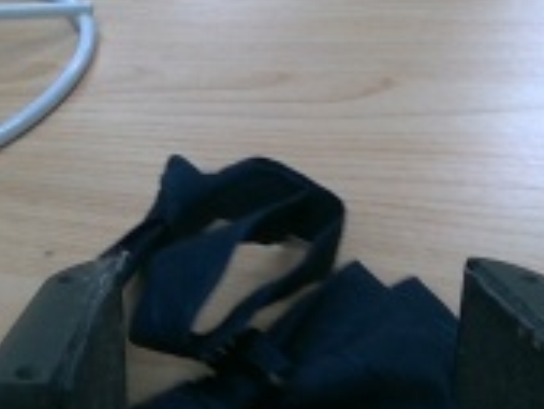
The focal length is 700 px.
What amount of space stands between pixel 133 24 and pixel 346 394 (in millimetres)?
185

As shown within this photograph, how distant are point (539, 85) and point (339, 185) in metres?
0.07

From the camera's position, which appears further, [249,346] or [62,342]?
[249,346]

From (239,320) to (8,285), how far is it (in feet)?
0.24

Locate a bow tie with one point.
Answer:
[313, 359]

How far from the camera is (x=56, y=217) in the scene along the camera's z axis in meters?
0.19

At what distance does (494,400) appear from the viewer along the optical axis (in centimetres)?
8.9

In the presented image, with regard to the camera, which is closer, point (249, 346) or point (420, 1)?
point (249, 346)

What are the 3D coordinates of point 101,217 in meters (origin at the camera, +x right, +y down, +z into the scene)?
(-0.047, 0.004, 0.190)

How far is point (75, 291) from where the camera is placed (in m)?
0.09

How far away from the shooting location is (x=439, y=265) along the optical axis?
6.53 inches

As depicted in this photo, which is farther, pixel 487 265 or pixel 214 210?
pixel 214 210

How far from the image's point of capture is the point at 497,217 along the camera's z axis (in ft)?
0.57

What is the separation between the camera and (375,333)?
12.9 cm

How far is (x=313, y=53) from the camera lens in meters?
0.24

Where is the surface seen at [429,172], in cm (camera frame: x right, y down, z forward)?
(4.2, -0.8, 19.0)

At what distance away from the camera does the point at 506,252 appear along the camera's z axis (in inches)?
6.56

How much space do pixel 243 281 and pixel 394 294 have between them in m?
0.04
